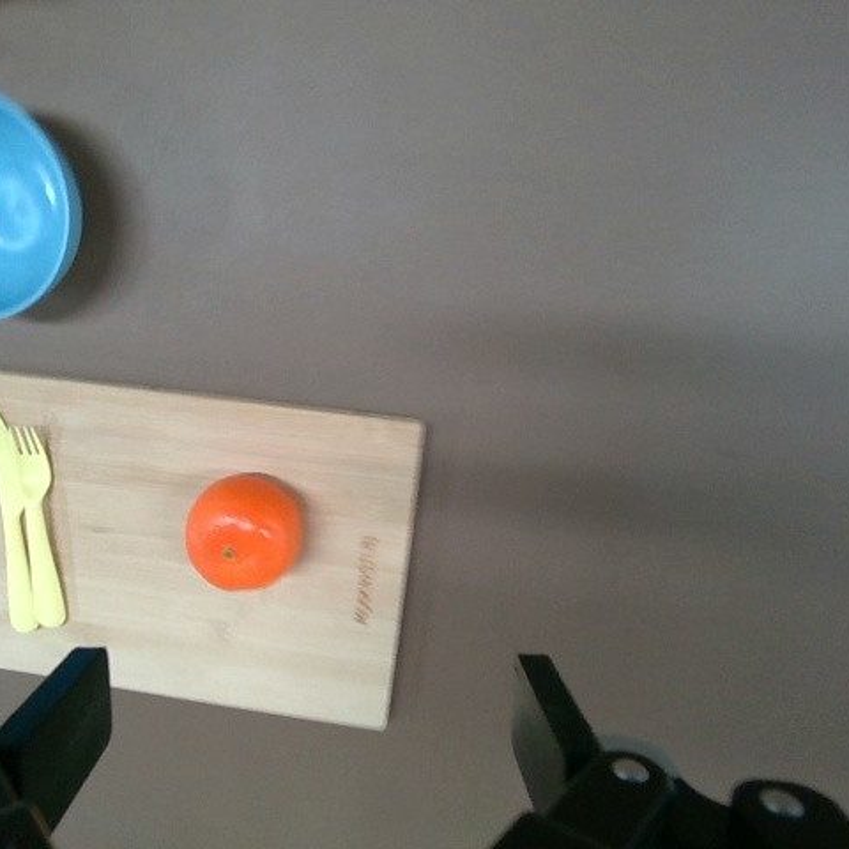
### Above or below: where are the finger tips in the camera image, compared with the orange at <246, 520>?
below

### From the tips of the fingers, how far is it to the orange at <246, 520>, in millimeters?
approximately 271 mm

